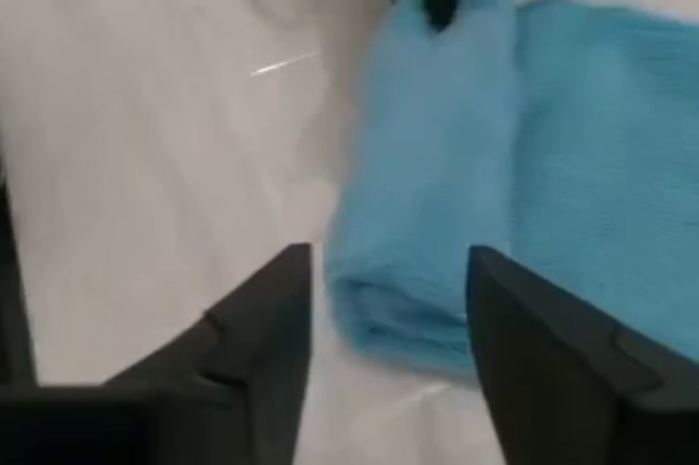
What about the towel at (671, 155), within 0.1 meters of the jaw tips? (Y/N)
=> N
